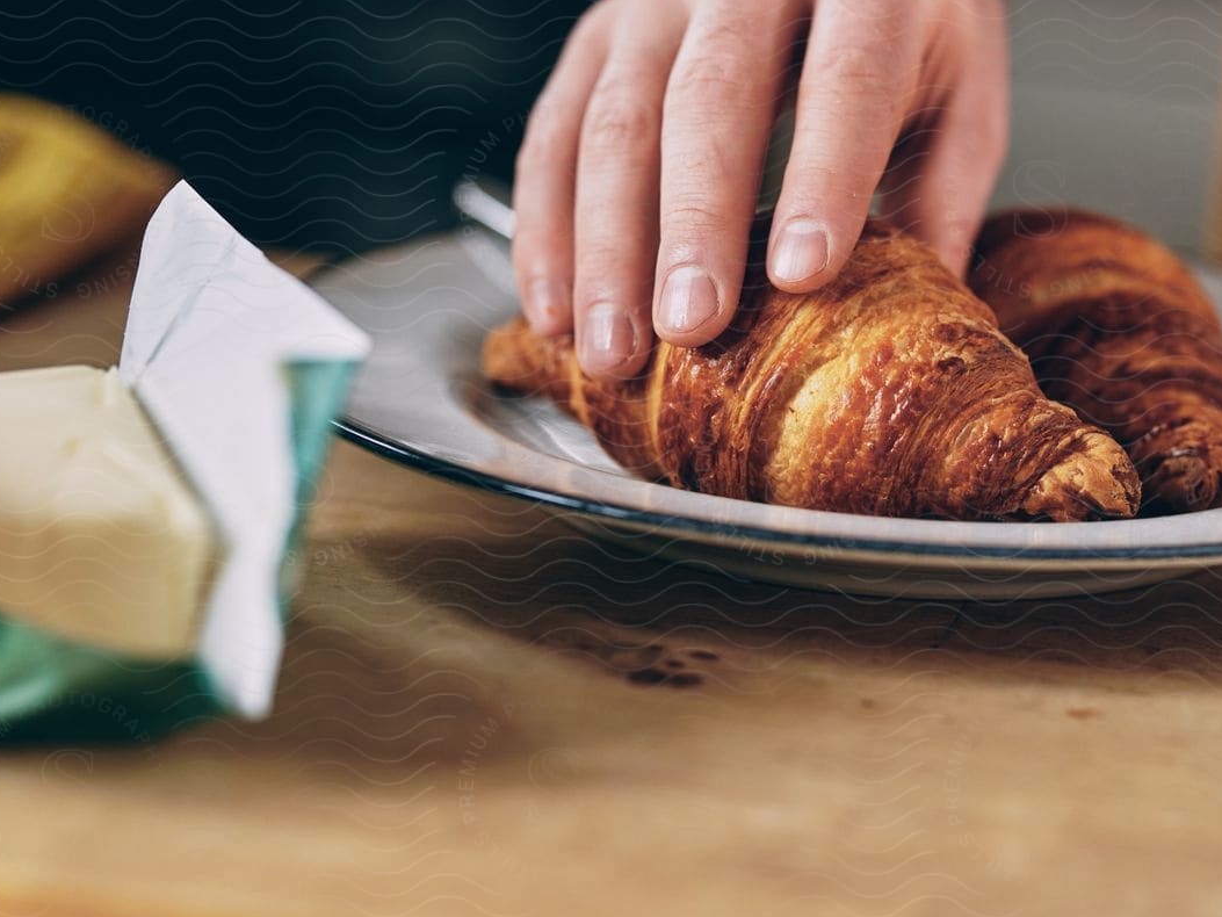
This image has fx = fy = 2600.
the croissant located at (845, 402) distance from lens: 59 cm
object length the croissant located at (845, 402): 15 cm
